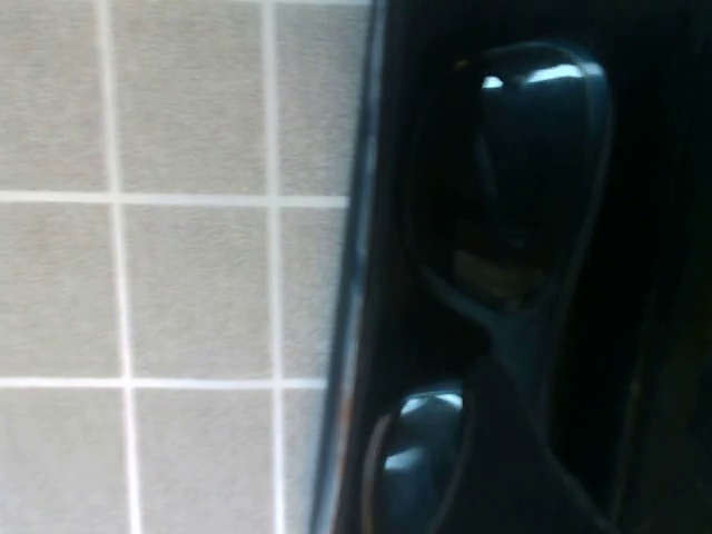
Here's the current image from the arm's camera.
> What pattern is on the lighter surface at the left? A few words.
grid of pale lines
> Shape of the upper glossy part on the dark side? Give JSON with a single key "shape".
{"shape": "rounded oval"}
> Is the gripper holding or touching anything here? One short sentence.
No gripper fingers can be made out, so I can't see it holding or touching anything.
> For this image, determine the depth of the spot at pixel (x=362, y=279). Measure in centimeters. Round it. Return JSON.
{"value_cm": 16}
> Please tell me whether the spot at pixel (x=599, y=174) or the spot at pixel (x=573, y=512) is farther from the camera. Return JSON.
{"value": "spot at pixel (x=599, y=174)"}
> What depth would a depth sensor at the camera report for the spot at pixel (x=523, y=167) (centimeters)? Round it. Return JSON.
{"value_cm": 15}
